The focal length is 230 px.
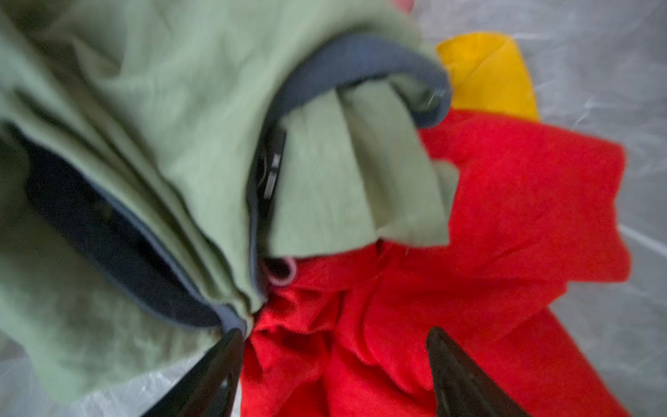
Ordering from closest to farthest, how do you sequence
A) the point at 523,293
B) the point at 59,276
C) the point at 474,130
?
1. the point at 59,276
2. the point at 523,293
3. the point at 474,130

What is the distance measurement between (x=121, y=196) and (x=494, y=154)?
0.675 feet

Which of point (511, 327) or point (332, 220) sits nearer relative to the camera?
point (332, 220)

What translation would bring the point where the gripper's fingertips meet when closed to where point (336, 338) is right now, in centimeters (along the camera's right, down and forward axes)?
(0.4, 3.8, 7.5)

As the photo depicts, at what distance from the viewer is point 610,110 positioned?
16.2cm

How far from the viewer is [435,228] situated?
0.129 meters

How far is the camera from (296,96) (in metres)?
0.099

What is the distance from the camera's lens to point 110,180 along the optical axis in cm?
9.0

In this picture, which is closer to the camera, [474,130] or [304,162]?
[304,162]

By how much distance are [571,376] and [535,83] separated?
0.624 ft

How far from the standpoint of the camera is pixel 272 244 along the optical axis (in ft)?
0.364

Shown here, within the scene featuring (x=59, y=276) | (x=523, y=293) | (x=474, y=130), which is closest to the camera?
(x=59, y=276)

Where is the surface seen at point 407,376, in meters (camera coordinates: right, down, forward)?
(0.047, 0.100, 0.148)

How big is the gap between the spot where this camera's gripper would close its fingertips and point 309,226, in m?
0.045

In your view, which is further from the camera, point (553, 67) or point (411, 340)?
point (553, 67)

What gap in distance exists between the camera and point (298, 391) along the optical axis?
15.4 cm

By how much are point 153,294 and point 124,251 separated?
23 millimetres

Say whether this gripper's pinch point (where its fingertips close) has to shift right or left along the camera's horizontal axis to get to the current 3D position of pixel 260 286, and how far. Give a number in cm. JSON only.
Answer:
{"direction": "left", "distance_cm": 3.7}

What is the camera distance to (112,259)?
102mm

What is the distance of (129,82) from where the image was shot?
0.092 meters

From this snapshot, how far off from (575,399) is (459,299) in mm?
69

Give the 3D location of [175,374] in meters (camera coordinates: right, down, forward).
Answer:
(-0.153, 0.152, 0.227)

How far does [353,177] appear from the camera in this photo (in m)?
0.097

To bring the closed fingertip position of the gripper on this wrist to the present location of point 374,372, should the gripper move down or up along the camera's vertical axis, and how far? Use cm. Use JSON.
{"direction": "down", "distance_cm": 5.4}

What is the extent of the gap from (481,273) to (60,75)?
8.88 inches

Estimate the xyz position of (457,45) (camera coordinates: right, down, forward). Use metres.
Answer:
(0.105, -0.128, 0.197)

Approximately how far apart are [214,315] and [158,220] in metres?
0.062
